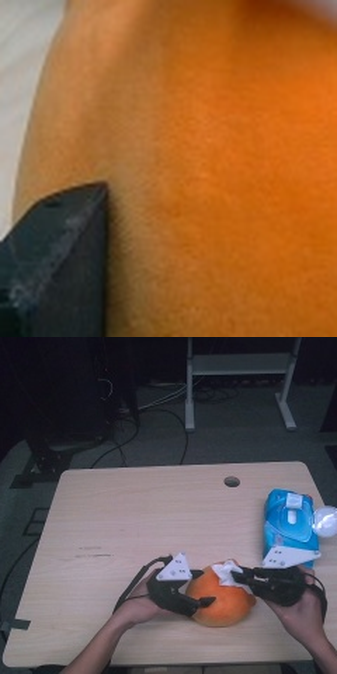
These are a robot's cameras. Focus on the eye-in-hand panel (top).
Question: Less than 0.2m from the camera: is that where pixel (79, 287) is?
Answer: yes

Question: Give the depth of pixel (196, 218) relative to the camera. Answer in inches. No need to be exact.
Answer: 3in

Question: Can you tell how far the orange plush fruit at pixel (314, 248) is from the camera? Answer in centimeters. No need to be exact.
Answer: 8cm

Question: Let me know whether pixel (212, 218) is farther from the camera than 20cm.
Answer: no

